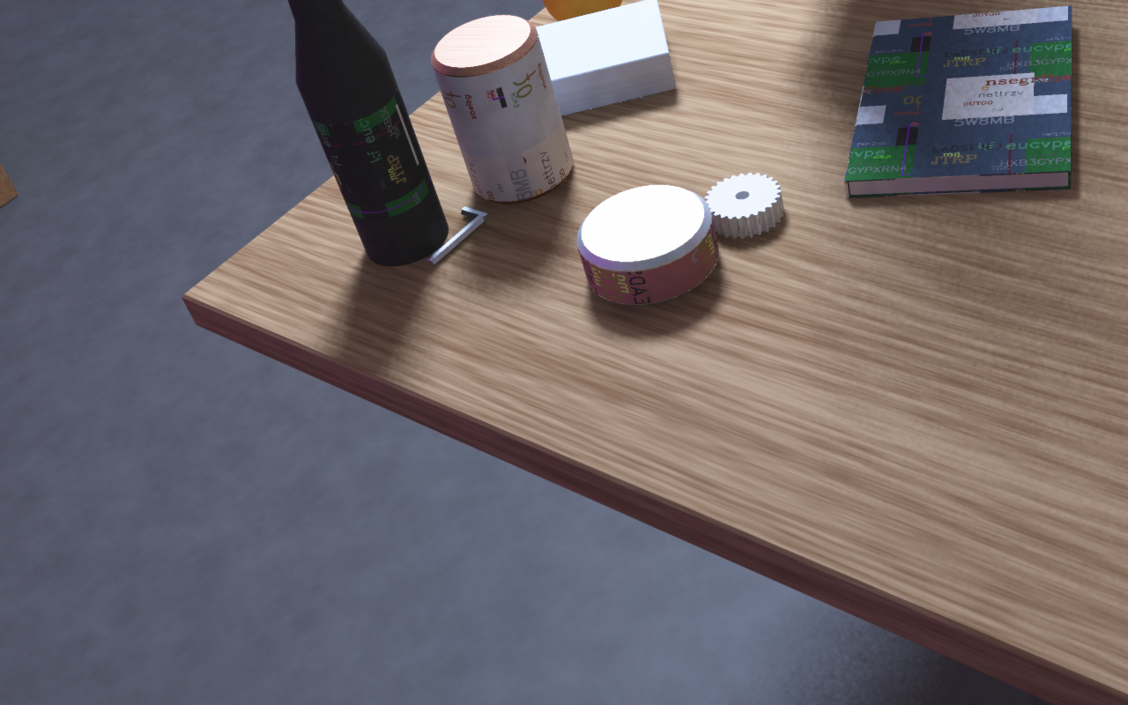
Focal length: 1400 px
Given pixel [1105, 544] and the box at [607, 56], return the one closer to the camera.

Pixel [1105, 544].

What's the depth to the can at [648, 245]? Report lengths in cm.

84 cm.

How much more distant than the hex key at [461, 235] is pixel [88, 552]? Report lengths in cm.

92 cm.

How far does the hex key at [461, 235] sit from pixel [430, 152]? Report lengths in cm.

13 cm.

